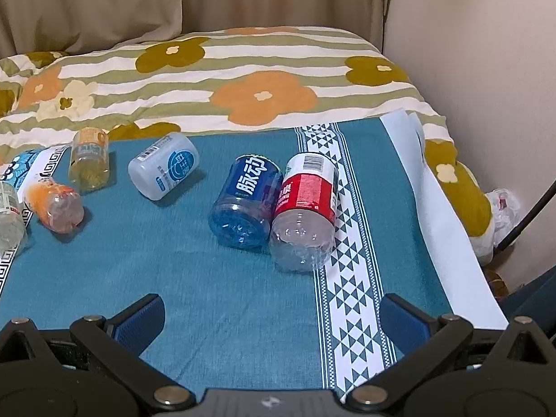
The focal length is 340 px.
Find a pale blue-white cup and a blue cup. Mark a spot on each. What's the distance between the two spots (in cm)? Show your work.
Pale blue-white cup: at (164, 165), depth ≈ 38.2 cm
Blue cup: at (246, 204), depth ≈ 32.8 cm
Offset across the image ≈ 11.4 cm
Depth offset = 38.2 - 32.8 = 5.4 cm
Total distance = √(offset across the image² + depth offset²) = √(11.4² + 5.4²) = 12.6 cm
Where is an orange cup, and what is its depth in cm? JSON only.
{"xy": [57, 207], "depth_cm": 34.9}
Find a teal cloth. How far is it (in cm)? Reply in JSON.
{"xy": [192, 256], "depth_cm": 36.4}
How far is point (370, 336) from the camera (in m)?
0.30
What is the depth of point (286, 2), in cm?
128.3
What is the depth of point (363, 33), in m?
1.36
